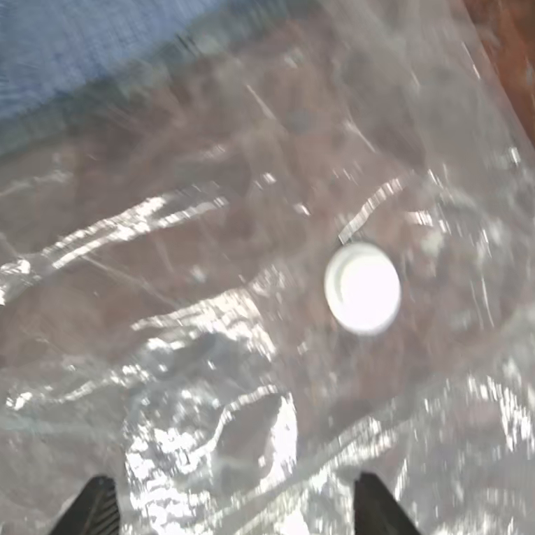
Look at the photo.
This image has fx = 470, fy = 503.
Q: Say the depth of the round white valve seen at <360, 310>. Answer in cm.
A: about 31.5 centimetres
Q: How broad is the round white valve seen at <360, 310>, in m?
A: about 0.053 metres
